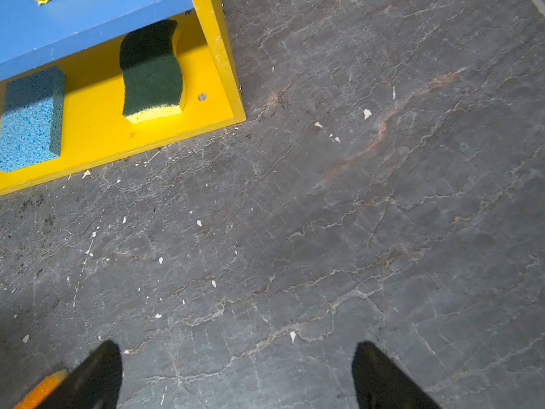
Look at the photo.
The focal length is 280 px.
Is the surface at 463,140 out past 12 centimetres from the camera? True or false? true
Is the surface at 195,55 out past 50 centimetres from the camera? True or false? false
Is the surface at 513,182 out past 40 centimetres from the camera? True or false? false
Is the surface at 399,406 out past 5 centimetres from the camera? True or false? true
